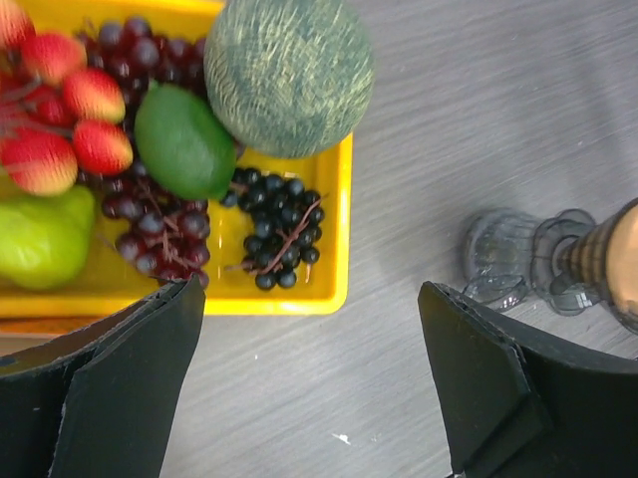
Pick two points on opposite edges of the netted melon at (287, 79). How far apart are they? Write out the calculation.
Real size: about 11.1 cm
Endpoints: (206, 79), (373, 79)
Size in pixels = 373 - 206 = 167 px
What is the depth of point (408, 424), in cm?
41.7
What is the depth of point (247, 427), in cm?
37.2
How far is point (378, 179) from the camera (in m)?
0.41
